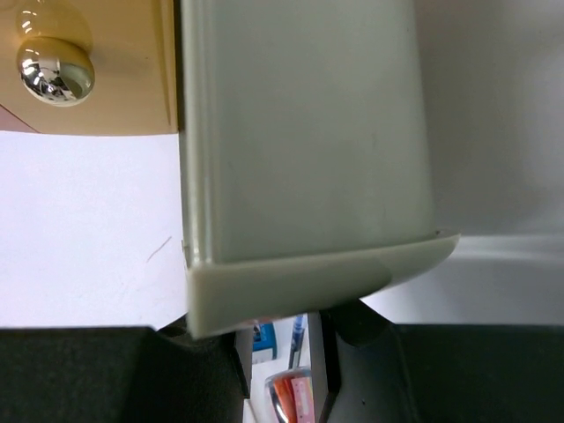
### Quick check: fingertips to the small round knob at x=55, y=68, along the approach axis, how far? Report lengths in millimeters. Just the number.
35

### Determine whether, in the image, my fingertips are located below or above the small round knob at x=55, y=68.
below

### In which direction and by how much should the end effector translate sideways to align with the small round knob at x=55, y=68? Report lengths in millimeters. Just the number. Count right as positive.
-77

